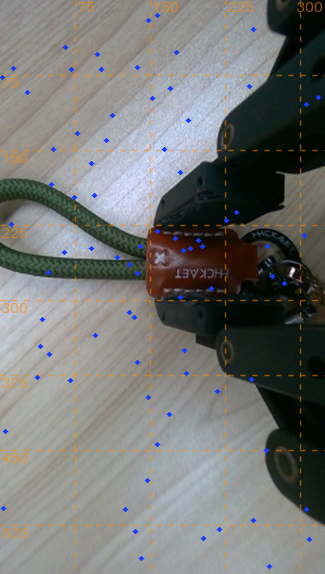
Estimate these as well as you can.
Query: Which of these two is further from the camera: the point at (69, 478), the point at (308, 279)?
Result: The point at (69, 478)
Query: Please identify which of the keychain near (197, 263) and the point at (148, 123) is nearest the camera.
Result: The keychain near (197, 263)
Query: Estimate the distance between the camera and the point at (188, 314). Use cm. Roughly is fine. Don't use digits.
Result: Eight centimetres
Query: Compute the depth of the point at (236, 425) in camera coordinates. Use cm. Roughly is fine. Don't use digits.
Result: Twelve centimetres
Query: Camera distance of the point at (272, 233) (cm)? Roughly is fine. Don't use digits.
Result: Eleven centimetres
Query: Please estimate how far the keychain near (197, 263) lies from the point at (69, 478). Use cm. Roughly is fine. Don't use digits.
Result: Ten centimetres
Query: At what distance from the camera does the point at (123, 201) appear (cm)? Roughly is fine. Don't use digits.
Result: Eleven centimetres
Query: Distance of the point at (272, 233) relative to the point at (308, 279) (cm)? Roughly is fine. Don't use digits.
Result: Three centimetres
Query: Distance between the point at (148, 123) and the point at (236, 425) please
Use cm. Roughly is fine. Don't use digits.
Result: Twelve centimetres
